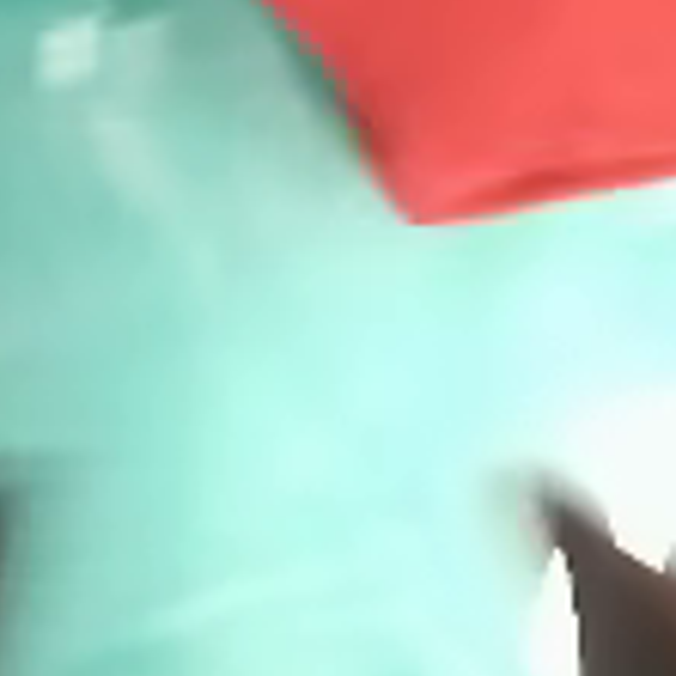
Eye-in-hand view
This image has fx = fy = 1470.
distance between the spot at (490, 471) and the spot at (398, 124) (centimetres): 9
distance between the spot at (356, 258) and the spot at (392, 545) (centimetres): 7
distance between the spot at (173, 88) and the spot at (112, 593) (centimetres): 10
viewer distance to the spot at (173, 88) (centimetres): 22
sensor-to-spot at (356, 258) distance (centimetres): 25
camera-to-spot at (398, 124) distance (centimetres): 24
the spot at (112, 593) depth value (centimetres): 27
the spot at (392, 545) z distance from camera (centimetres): 29
